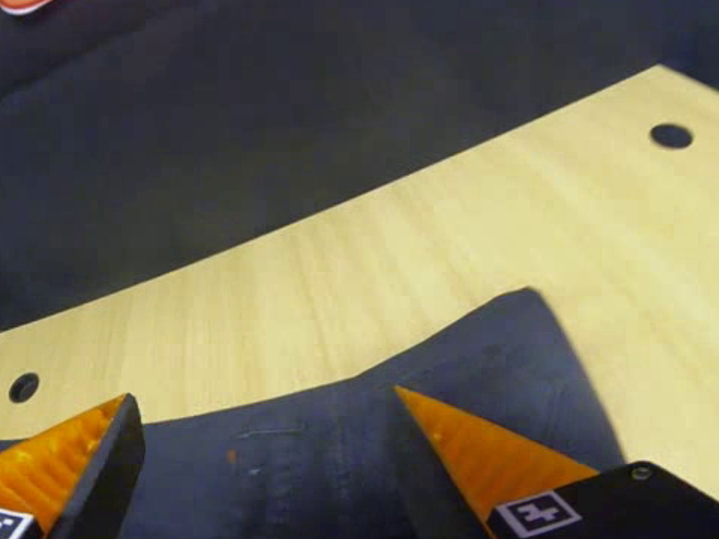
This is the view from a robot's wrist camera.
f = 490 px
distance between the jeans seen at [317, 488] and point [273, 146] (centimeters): 39.4
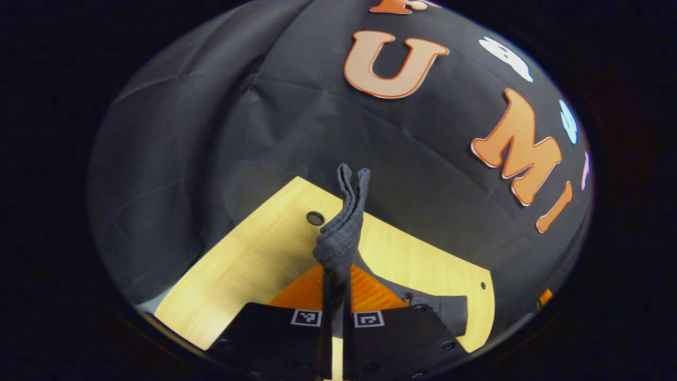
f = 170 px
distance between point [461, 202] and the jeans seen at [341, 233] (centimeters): 47.4
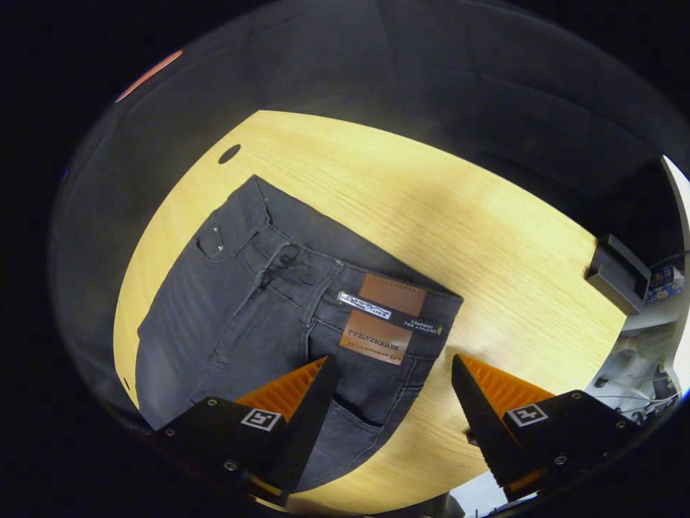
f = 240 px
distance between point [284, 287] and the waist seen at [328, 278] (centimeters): 4.4
